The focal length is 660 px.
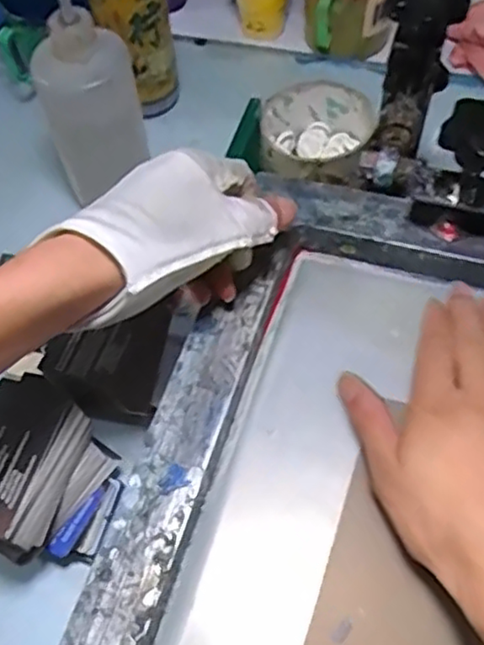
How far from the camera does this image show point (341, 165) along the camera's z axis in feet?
1.538

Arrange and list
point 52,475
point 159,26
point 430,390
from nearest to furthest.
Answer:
point 430,390 → point 52,475 → point 159,26

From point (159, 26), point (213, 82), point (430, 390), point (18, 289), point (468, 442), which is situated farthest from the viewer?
point (213, 82)

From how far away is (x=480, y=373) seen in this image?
14.48 inches

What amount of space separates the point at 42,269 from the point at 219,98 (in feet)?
1.654

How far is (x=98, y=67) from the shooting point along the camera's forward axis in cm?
48.4

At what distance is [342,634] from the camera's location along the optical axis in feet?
1.060

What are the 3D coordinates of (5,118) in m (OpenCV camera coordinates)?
(-0.257, -0.220, 0.731)

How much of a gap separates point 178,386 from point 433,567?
0.539 ft

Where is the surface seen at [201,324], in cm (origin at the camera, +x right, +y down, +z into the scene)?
(-2.4, 0.2, 39.9)

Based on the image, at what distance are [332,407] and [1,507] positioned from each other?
0.204 metres

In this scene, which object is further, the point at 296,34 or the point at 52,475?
the point at 296,34

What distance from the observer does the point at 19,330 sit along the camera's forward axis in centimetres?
30.3

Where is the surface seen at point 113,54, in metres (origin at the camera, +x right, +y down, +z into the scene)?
(-0.093, -0.193, 0.493)

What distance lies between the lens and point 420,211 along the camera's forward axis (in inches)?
16.79

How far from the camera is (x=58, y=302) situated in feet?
0.999

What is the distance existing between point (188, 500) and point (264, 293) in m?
0.135

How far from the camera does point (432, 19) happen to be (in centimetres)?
40.8

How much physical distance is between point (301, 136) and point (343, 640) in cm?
36.7

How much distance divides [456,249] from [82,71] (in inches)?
11.34

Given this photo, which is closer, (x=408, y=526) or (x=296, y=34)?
(x=408, y=526)

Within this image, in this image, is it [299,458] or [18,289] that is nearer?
[18,289]

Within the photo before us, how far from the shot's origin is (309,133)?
1.754 ft
